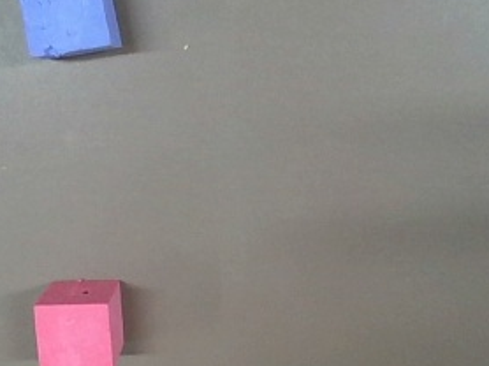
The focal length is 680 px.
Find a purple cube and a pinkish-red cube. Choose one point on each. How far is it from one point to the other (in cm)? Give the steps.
Purple cube: pixel (67, 2), depth ~ 49.5 cm
Pinkish-red cube: pixel (80, 319), depth ~ 53.9 cm
Difference across the image ~ 23.8 cm
Depth difference = 53.9 - 49.5 = 4.4 cm
Total distance = sqrt(difference across the image**2 + depth difference**2) = sqrt(23.8**2 + 4.4**2) = 24.2 cm
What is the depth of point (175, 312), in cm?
59.8
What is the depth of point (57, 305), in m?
0.539
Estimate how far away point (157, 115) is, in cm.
56.6
